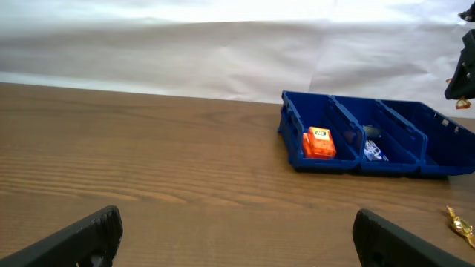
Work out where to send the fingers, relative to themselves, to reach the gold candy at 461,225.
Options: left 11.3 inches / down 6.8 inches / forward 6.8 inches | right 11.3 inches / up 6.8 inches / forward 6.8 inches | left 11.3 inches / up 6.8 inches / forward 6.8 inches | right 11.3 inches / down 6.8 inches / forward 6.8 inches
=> right 11.3 inches / down 6.8 inches / forward 6.8 inches
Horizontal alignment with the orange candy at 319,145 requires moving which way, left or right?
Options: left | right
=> right
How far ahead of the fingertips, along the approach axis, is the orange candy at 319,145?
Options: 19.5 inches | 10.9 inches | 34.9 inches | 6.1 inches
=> 10.9 inches
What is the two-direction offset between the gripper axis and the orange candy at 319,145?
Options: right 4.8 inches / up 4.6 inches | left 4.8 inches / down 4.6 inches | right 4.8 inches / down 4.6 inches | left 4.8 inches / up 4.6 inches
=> right 4.8 inches / down 4.6 inches
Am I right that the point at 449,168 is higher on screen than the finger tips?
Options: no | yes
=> yes
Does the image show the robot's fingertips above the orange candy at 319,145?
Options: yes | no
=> no
